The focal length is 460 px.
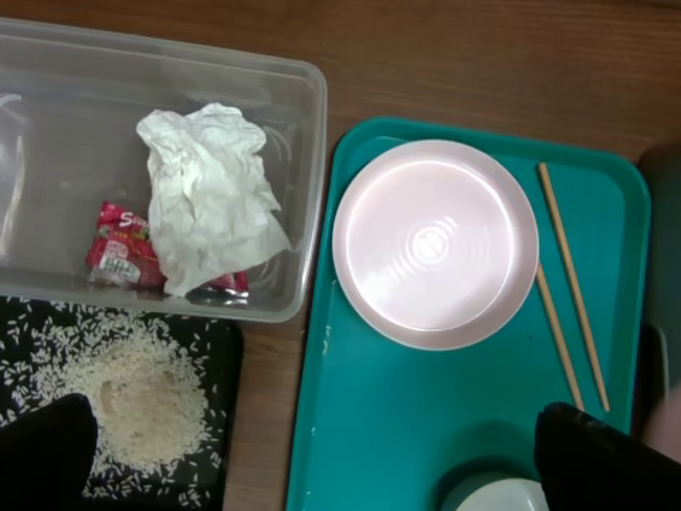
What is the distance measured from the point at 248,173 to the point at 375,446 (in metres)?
0.266

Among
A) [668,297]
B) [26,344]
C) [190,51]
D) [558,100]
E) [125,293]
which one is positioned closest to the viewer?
[190,51]

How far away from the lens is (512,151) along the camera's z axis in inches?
17.46

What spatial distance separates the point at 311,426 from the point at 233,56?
310mm

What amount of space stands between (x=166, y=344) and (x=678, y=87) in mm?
556

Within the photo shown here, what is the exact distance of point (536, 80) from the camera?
45.8 centimetres

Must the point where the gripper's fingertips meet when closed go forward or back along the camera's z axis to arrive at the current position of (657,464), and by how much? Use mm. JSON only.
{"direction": "back", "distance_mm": 26}

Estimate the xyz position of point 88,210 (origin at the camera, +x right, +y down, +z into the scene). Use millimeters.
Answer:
(-223, -39, 395)

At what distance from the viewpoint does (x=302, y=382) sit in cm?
40.4

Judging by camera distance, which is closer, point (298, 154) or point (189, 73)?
point (189, 73)

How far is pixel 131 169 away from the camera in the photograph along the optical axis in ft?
1.315

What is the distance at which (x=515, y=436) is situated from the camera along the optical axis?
430 millimetres

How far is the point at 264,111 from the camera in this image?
41.0 cm

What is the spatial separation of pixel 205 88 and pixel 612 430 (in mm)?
384

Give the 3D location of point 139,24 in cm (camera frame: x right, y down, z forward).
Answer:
(-18.7, -21.5, 41.9)

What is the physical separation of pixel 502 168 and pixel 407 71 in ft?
0.422

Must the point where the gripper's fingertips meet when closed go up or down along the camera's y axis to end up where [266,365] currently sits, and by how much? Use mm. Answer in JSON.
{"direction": "down", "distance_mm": 65}

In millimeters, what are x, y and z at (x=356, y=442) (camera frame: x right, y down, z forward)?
(14, 167, 413)

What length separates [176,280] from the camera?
1.151ft

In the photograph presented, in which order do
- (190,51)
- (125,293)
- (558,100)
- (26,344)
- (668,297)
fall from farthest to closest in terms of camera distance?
(558,100)
(668,297)
(26,344)
(125,293)
(190,51)

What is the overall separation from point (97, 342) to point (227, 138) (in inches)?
8.31

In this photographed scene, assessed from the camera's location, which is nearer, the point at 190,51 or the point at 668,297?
the point at 190,51

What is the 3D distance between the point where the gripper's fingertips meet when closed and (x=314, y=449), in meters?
0.343

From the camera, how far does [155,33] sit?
420mm

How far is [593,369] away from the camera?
0.439 metres

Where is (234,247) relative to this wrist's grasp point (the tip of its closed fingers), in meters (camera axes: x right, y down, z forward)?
(-0.082, -0.040, 0.284)

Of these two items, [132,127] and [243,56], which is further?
[132,127]
